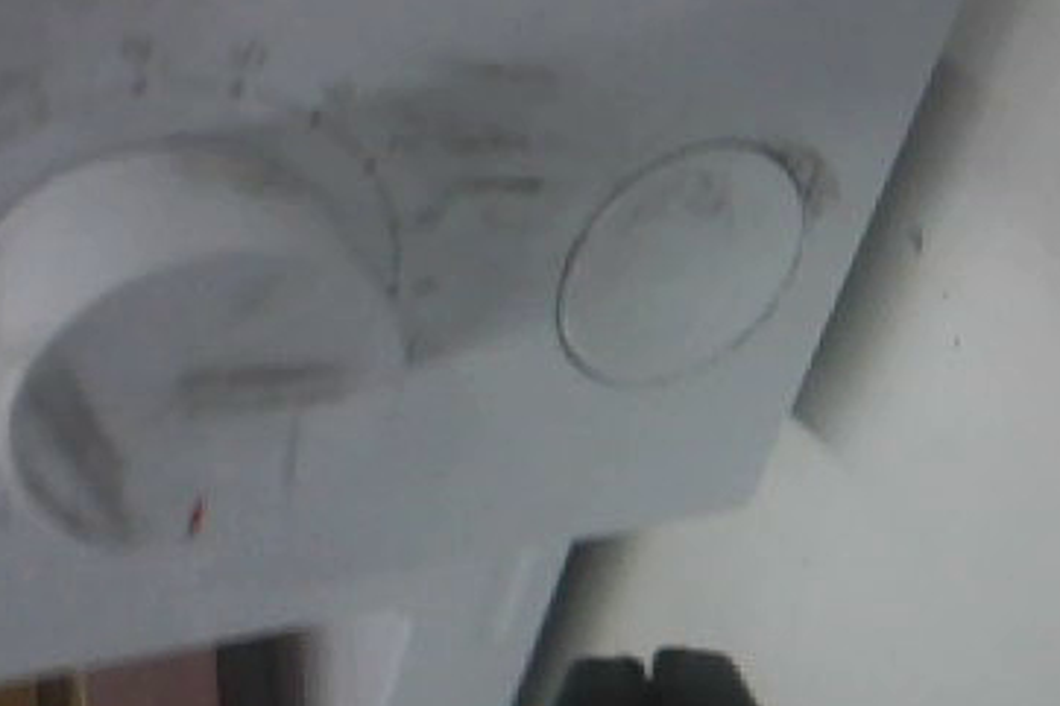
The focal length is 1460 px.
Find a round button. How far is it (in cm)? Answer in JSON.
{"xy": [680, 265], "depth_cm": 17.6}
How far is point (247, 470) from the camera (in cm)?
13.7
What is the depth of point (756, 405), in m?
0.20
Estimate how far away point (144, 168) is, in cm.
12.8
